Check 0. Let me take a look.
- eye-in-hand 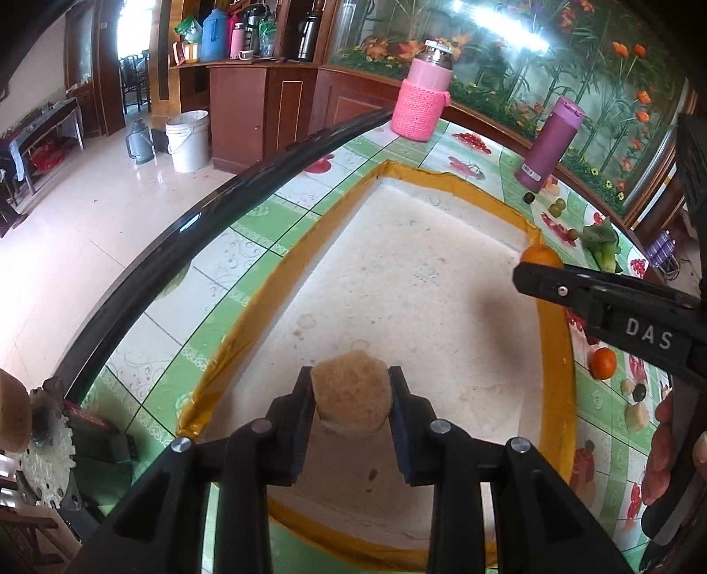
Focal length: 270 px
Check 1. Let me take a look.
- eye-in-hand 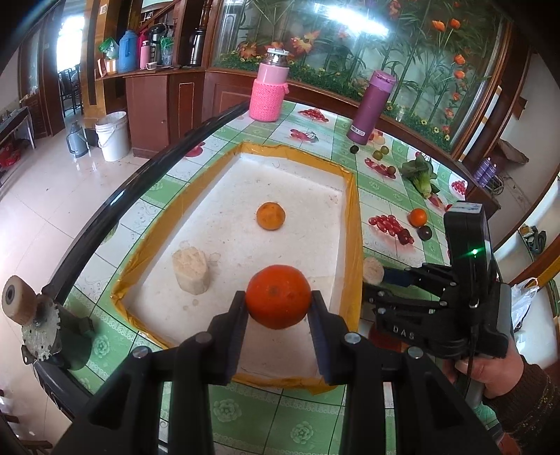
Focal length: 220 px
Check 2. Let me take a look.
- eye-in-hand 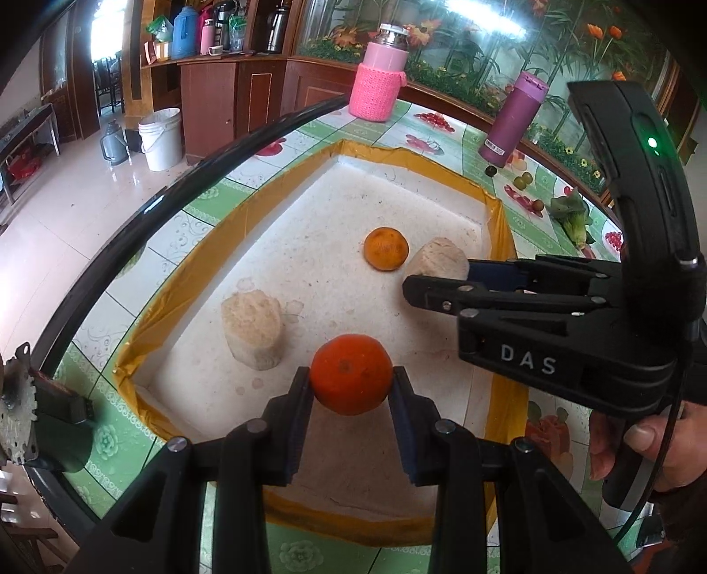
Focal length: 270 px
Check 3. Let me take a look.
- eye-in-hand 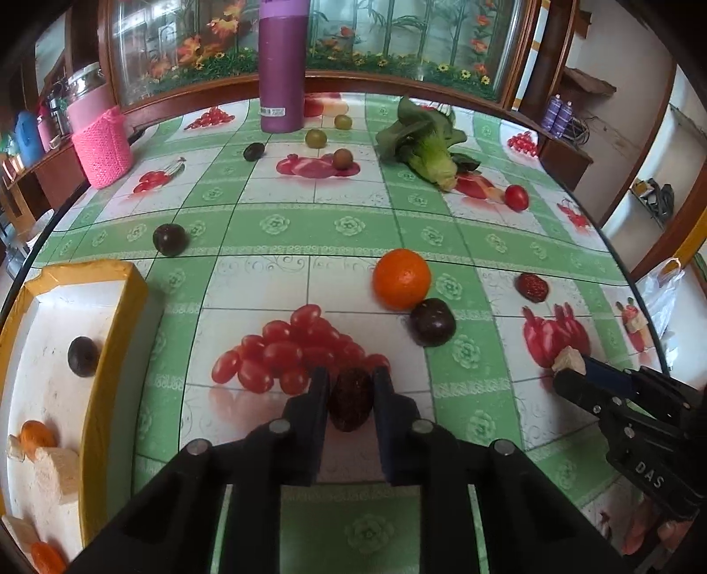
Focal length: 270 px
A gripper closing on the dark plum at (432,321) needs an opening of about 0.03 m.
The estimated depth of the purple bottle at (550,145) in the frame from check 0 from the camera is 0.33 m.
